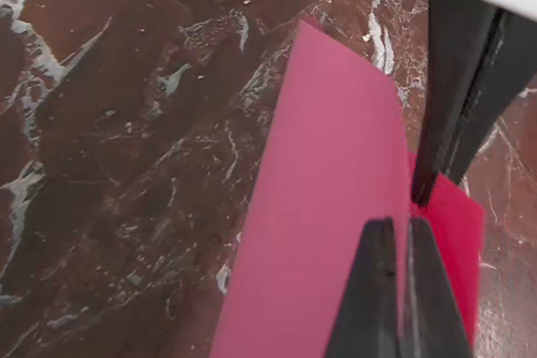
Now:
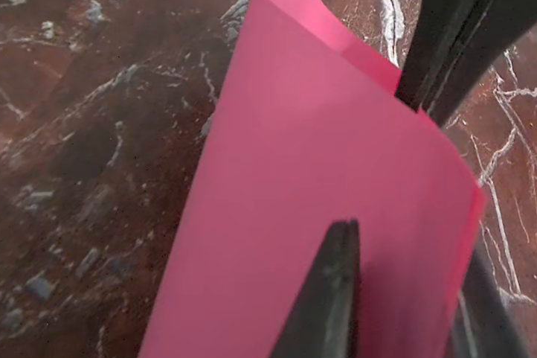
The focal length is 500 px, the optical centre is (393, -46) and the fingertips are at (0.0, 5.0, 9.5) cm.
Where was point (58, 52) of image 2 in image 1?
[135, 140]
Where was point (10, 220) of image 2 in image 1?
[115, 244]
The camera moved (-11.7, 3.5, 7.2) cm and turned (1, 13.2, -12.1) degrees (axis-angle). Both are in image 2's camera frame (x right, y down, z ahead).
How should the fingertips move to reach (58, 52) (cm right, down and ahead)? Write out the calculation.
Match in image 1: (135, 140)
Lens distortion: small
With the camera's turn undone = (135, 140) rotated by (-1, -13.2, 12.1) degrees = (-80, 102)
Shift in x = -80 - 58 = -138 px
Pixels from centre = -80 - 393 = -473 px
Depth = (focal length * move right - pixels from centre * move ahead) / shift = (500 * (-11.7) - (-473) * 7.2) / (-138) = (-5850 - (-3405.6)) / (-138) = -2444.4 / (-138) = 17.7 cm
Right of the camera ~ -11.9 cm
Down from the camera ~ 3.3 cm
Offset = (right, down, depth) - fingertips = (-11.9, 3.3, 17.7) - (0.0, 5.0, 9.5) = (-11.9, -1.7, 8.2) cm
Between the fingers? no
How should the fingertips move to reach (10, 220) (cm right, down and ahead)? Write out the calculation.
Match in image 1: (115, 244)
Lens distortion: small
With the camera's turn undone = (115, 244) rotated by (-1, -13.2, 12.1) degrees = (-139, 223)
Shift in x = -139 - 10 = -149 px
Pixels from centre = -139 - 393 = -532 px
Depth = (focal length * move right - pixels from centre * move ahead) / shift = (500 * (-11.7) - (-532) * 7.2) / (-149) = (-5850 - (-3830.4)) / (-149) = -2019.6 / (-149) = 13.6 cm
Right of the camera ~ -10.4 cm
Down from the camera ~ 6.8 cm
Offset = (right, down, depth) - fingertips = (-10.4, 6.8, 13.6) - (0.0, 5.0, 9.5) = (-10.4, 1.8, 4.1) cm
Between the fingers? no
